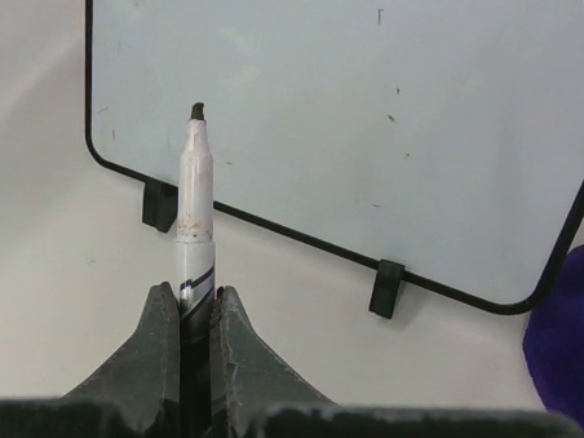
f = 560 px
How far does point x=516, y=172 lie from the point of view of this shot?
The depth is 0.27 meters.

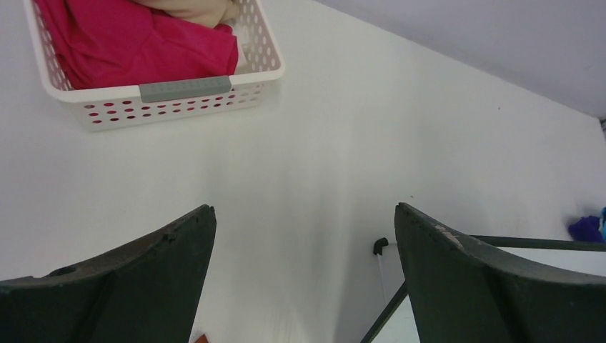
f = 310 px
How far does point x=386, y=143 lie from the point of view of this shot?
The depth is 0.45 meters.

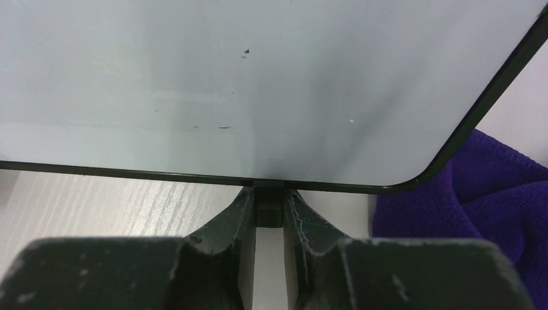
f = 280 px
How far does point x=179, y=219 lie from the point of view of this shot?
The depth is 0.15 meters.

